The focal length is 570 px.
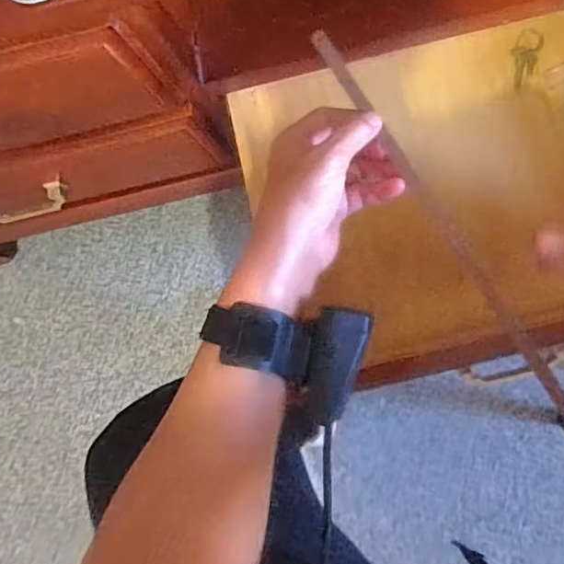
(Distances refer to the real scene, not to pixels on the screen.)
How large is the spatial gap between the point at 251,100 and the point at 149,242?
1.149 ft

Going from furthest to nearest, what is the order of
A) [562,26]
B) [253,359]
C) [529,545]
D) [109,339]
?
[109,339]
[529,545]
[562,26]
[253,359]

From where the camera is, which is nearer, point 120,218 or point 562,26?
point 562,26

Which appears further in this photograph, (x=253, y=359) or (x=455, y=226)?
(x=455, y=226)

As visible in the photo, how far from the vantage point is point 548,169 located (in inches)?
23.59

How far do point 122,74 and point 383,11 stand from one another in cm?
26.1

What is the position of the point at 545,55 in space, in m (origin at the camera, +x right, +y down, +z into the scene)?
(0.302, -0.259, 0.598)

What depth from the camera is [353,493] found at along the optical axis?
0.823 meters

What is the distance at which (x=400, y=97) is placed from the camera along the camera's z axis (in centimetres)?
63.6

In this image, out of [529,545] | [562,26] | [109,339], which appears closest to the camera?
[562,26]

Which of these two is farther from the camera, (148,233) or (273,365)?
(148,233)

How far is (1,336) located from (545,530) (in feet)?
2.742

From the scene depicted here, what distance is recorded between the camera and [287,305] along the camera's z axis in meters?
0.356

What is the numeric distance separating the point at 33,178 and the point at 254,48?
28.9 cm

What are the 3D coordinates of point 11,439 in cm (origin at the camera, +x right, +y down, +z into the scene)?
(-39.2, 22.4, 92.0)

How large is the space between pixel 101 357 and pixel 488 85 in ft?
2.230

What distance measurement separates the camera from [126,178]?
0.701 m

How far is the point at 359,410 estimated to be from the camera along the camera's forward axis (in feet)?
2.722

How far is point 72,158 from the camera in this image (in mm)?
643

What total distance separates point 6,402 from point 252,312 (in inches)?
28.54

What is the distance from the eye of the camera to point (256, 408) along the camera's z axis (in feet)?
1.106

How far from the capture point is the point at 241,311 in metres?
0.343

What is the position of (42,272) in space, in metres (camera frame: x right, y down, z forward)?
(-0.376, -0.021, 0.955)
